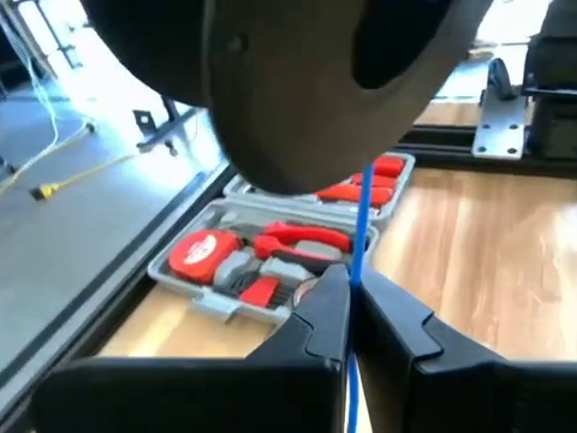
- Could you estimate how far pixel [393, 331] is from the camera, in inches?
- Maybe 2.6 inches.
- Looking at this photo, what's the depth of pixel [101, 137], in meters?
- Somewhere near 2.876 meters.
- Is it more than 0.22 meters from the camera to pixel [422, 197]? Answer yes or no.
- yes
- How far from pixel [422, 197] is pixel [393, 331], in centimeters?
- Around 35.0 centimeters.
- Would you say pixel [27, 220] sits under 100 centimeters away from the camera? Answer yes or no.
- no
